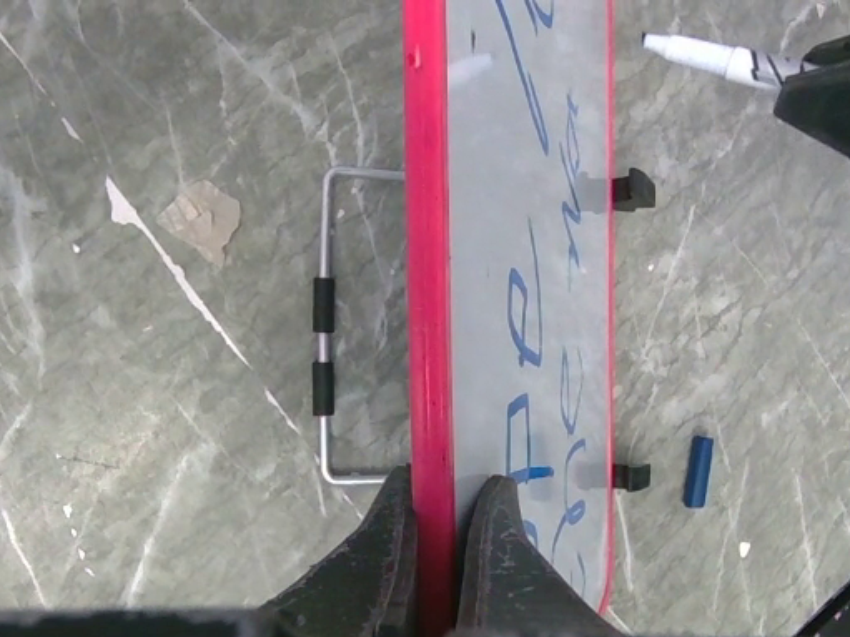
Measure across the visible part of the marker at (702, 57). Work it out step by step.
Physical span ≈ 4.7 cm
Edge pixels: (642, 44), (788, 76)
Span in pixels = sqrt((788 - 642)^2 + (76 - 44)^2) = 149 px
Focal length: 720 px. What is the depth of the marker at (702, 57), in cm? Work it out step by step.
Depth = focal length * physical span / span in pixels = 720 * 4.7 / 149 = 22.7 cm
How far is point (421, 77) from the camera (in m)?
0.12
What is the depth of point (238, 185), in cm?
33.1
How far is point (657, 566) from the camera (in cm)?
42.1
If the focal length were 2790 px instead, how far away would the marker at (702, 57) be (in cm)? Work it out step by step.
Depth = focal length * physical span / span in pixels = 2790 * 4.7 / 149 = 88.0 cm
